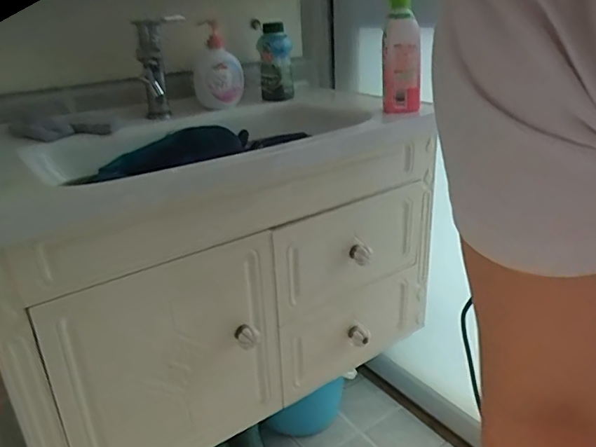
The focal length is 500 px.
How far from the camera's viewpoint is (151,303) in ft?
2.21

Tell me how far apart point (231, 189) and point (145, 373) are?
0.29 meters

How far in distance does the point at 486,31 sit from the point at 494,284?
155 millimetres

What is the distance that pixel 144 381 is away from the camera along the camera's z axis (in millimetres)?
710

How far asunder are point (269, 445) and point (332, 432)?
165mm

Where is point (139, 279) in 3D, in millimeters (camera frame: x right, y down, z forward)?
(-206, 73, 649)

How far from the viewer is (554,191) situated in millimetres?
225

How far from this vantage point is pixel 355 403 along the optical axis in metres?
1.32

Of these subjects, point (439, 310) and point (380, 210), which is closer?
point (380, 210)

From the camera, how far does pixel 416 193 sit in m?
0.94

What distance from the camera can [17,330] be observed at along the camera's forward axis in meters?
0.58

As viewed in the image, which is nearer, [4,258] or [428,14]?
[4,258]

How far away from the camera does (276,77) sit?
1.07m

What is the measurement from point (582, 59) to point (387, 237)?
764 millimetres

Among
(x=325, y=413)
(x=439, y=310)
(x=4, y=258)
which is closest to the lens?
(x=4, y=258)

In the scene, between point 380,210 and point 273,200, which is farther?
point 380,210

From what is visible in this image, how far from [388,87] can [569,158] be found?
0.70 meters

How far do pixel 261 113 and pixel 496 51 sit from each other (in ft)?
2.86

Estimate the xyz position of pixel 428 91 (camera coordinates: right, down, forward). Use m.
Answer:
(0.235, -0.239, 0.898)

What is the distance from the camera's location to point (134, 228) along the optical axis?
637mm

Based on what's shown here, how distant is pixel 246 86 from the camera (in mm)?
1058

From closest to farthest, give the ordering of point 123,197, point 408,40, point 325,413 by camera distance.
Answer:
1. point 123,197
2. point 408,40
3. point 325,413

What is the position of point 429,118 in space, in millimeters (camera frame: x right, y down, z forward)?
(237, -191, 898)
